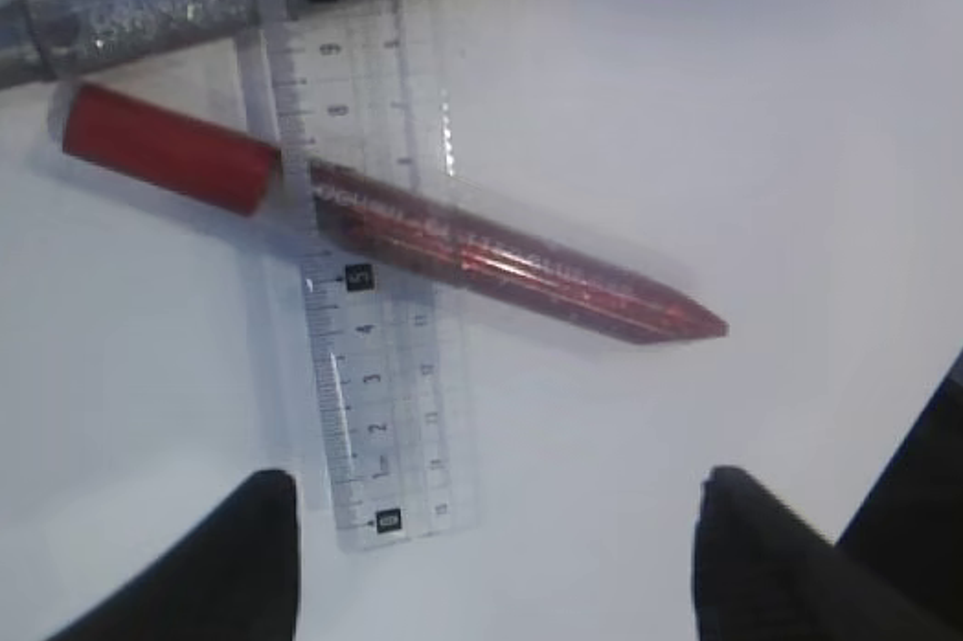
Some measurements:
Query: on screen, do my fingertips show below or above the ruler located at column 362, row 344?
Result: below
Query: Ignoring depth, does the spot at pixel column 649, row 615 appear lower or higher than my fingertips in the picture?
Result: lower
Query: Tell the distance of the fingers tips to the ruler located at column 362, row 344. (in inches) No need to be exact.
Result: 3
